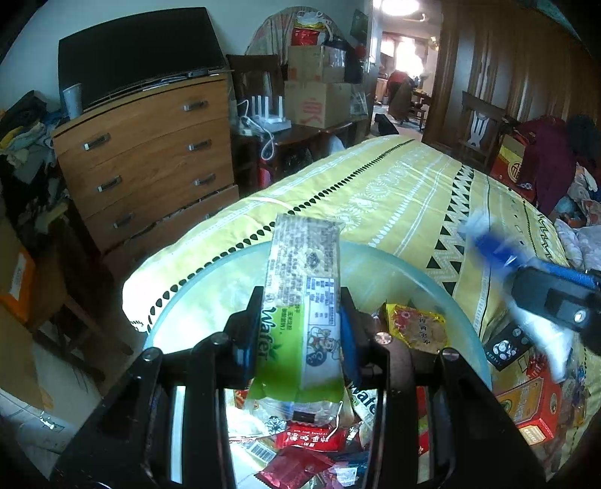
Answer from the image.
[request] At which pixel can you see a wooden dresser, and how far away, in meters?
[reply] (150, 158), 0.715 m
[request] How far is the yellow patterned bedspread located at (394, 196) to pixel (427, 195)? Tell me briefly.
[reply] I get 0.139 m.
